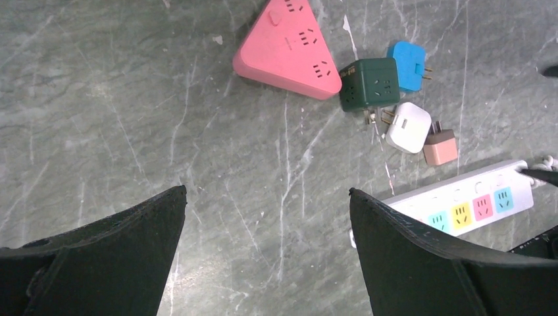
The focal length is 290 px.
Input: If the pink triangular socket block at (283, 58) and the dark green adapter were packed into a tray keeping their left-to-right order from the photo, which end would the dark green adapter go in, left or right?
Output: right
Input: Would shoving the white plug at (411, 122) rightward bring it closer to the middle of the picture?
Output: no
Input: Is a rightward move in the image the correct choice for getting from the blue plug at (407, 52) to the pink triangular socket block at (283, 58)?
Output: no
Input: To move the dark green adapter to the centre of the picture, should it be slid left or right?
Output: left
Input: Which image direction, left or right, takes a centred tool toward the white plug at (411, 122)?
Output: right
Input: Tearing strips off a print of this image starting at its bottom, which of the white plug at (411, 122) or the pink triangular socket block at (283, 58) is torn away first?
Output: the white plug
